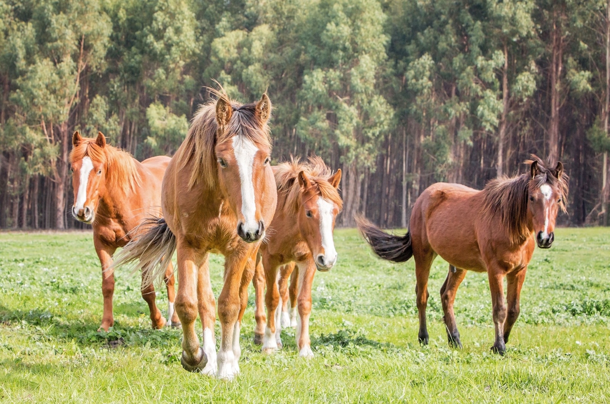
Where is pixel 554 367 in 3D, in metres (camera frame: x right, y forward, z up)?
(2.23, 10.16, -1.48)

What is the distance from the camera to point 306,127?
73.1 m

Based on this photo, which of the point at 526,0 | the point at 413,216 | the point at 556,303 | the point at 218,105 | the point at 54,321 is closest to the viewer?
the point at 218,105

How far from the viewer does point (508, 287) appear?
14078 mm

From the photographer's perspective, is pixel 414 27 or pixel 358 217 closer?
pixel 358 217

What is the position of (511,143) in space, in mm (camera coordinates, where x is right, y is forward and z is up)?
(13985, 77312, 3946)

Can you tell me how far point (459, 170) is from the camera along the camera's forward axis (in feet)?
244

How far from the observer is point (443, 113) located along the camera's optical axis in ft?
236

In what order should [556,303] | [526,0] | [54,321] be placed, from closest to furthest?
[54,321] < [556,303] < [526,0]

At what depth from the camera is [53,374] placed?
9359 mm

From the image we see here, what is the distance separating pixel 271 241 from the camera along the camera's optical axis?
46.3 ft

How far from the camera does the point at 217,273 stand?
32.2 m

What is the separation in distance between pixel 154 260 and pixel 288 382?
10.8 feet

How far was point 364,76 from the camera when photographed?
2825 inches

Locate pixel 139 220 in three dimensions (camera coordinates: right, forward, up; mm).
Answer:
(-2215, 15266, -243)

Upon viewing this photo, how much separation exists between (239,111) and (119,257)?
135 inches

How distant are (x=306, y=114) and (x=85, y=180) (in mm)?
65815

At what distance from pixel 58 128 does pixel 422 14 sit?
25.7 m

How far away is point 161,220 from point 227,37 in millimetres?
65515

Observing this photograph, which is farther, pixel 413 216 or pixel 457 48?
pixel 457 48

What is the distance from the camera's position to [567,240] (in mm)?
46875

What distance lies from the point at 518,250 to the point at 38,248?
105 feet

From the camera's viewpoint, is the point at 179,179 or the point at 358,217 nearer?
the point at 179,179
